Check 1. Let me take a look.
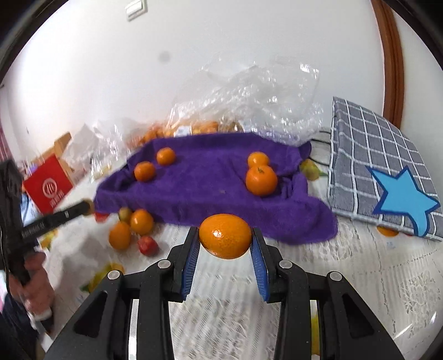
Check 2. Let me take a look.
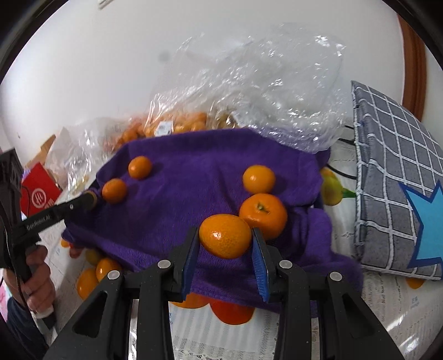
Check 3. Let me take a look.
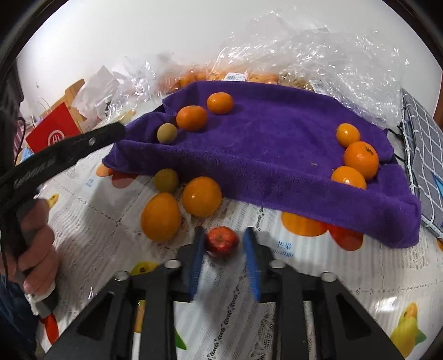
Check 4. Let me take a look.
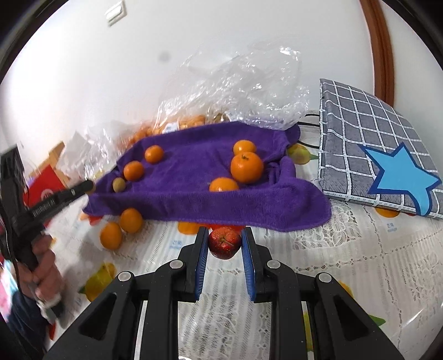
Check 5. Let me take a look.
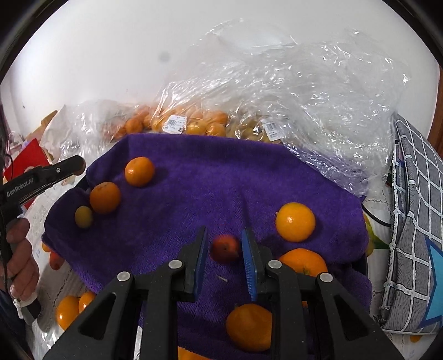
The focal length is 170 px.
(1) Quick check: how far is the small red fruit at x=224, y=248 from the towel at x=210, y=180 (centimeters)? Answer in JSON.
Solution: {"answer_cm": 9.8}
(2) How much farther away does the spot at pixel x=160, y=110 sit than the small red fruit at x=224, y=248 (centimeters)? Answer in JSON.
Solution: {"answer_cm": 18.9}
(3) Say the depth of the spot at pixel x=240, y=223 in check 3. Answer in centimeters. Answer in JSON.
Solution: {"answer_cm": 13.6}
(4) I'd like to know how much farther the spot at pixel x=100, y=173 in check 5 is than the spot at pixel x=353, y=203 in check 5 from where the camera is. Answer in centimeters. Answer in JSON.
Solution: {"answer_cm": 7.5}
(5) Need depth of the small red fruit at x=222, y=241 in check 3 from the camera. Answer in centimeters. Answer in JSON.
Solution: {"answer_cm": 10.8}
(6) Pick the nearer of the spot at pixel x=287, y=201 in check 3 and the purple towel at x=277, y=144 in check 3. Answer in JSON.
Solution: {"answer": "spot at pixel x=287, y=201 in check 3"}
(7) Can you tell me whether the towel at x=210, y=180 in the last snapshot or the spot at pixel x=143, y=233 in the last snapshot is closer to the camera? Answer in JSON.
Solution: {"answer": "spot at pixel x=143, y=233 in the last snapshot"}
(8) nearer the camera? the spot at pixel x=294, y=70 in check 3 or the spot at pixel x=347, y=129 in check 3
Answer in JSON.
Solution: {"answer": "spot at pixel x=347, y=129 in check 3"}
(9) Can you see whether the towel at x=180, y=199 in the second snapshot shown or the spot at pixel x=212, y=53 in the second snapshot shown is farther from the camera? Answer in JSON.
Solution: {"answer": "spot at pixel x=212, y=53 in the second snapshot shown"}
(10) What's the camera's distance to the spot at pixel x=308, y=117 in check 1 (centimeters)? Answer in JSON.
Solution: {"answer_cm": 27.9}
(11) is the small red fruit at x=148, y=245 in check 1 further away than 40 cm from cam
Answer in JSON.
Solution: {"answer": false}
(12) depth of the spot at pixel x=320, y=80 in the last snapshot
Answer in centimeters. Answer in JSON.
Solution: {"answer_cm": 15.8}
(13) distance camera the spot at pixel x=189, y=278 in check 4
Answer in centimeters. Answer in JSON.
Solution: {"answer_cm": 7.1}
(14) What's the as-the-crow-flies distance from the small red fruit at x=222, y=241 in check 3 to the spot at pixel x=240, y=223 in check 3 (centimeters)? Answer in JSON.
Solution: {"answer_cm": 3.2}
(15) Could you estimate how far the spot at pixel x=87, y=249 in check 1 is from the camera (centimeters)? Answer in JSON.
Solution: {"answer_cm": 18.8}
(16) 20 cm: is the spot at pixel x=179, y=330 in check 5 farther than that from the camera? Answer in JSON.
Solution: {"answer": false}
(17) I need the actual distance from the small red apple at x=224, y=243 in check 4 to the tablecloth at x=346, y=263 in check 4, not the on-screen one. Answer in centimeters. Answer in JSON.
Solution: {"answer_cm": 11.6}
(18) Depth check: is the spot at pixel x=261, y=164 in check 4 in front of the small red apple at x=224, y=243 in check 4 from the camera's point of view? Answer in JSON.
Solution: {"answer": false}
